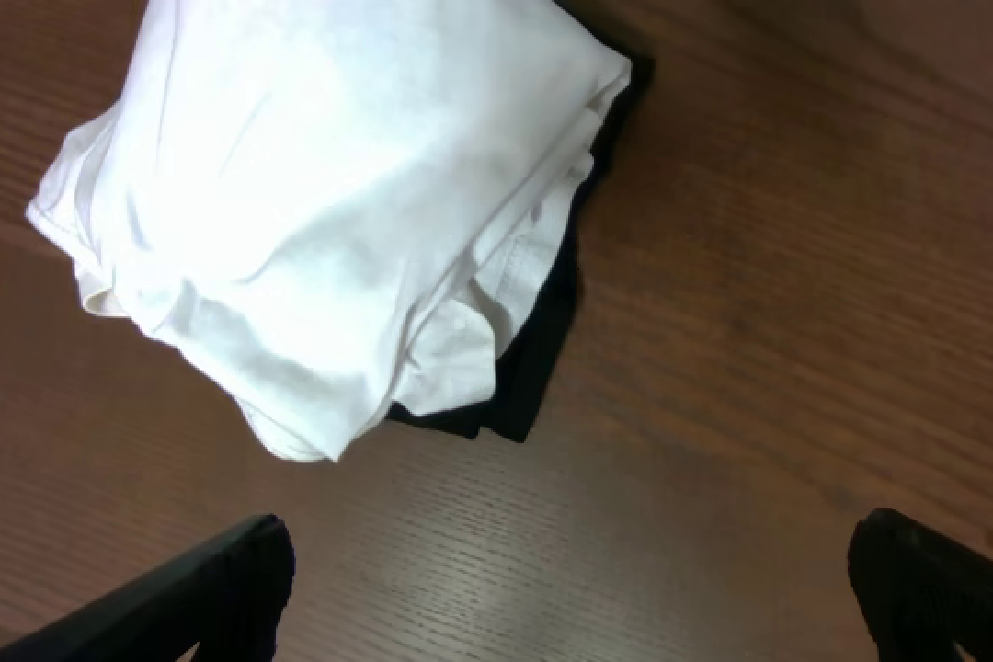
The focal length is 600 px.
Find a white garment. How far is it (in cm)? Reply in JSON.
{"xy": [300, 208], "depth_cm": 22.0}
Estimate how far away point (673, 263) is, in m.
0.30
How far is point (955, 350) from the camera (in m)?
0.29
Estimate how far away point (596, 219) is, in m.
0.30
